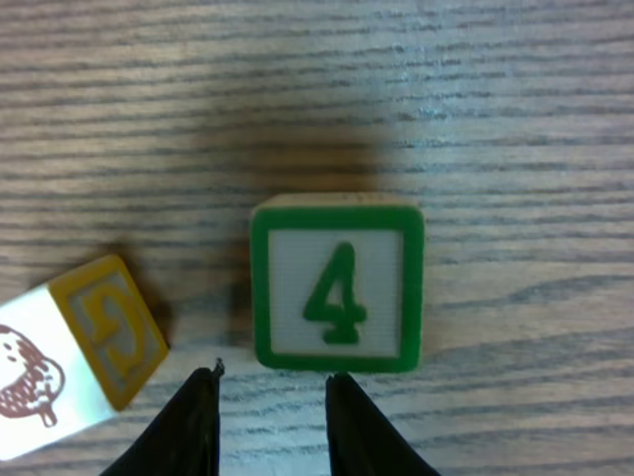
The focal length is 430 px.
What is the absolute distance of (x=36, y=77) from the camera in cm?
9.9

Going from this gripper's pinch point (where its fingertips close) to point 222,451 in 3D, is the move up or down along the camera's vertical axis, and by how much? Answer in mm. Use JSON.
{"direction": "down", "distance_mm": 24}

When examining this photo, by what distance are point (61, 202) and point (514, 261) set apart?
11.2 centimetres

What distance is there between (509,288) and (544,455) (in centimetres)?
4.5

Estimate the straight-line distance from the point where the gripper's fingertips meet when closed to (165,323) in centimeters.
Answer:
3.7

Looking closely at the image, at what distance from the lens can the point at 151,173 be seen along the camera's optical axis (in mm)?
103

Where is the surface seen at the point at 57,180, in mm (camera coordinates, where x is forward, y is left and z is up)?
(103, 66, 15)

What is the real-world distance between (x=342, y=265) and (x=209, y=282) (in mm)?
46

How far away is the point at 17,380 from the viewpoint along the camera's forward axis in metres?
0.080

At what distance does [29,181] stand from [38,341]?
47 mm

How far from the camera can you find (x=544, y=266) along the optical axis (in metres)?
0.104

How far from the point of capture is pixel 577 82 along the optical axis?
0.317 ft

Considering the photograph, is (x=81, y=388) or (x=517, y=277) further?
(x=517, y=277)

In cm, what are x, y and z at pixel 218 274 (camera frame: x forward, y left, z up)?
(10.6, 2.5, -0.9)

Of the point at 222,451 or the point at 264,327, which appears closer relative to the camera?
the point at 264,327

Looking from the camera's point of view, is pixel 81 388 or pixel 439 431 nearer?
pixel 81 388

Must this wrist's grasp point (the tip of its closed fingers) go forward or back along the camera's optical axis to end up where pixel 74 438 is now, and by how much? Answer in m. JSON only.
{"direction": "forward", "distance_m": 0.021}

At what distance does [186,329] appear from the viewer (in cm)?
10.9

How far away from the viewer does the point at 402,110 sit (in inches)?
3.88

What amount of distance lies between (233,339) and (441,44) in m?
0.085

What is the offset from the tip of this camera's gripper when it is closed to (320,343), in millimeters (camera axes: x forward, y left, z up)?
(-18, -8, 16)

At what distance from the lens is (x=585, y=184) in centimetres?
10.0

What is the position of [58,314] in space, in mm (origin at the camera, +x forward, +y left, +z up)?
(77, 49, -14)

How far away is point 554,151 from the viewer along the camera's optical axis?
0.099 m

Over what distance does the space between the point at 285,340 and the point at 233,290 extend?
0.035 meters
